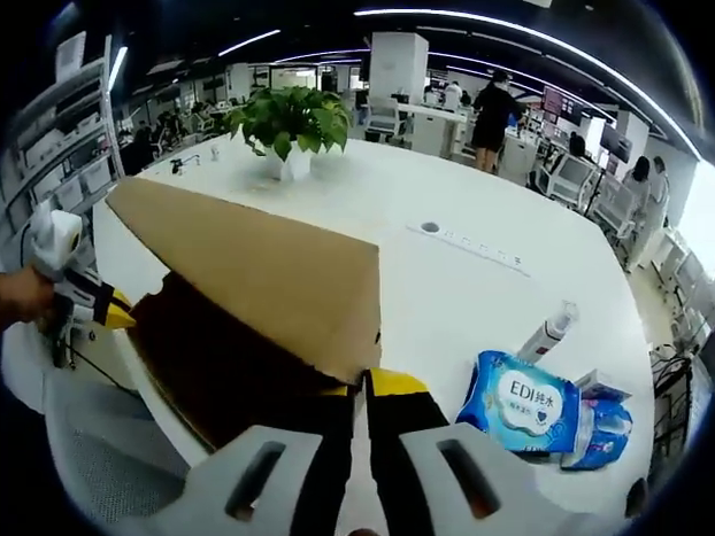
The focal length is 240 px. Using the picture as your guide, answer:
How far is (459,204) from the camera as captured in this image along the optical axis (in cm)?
61.0

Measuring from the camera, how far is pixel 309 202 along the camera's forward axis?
0.583 meters

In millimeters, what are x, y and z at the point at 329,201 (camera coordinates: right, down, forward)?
(-71, -167, 590)

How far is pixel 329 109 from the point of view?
1.872 feet

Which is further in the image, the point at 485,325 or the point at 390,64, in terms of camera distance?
the point at 390,64

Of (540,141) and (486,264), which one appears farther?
(540,141)

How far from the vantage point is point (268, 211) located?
1.814ft

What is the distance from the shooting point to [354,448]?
20.8 cm

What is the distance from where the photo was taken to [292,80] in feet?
16.642

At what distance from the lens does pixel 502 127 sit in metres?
1.945

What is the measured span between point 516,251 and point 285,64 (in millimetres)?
7535

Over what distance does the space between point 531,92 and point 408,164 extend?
6.228m

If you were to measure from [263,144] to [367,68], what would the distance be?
5777 millimetres

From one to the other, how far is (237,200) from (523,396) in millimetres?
746

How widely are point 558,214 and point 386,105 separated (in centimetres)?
291.5

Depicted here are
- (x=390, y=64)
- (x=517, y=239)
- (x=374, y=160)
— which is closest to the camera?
(x=517, y=239)

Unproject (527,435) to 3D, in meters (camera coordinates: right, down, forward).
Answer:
(0.190, 0.192, 0.172)

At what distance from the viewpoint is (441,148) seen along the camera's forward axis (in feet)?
8.881

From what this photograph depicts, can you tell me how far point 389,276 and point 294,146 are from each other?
0.483 m

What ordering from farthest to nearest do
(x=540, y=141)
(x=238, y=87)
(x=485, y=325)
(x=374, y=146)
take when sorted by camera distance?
1. (x=238, y=87)
2. (x=540, y=141)
3. (x=374, y=146)
4. (x=485, y=325)

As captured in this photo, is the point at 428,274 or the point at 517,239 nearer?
the point at 428,274

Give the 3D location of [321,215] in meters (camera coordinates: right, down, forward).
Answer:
(-0.083, -0.121, 0.540)

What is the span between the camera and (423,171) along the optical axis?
77.9 centimetres
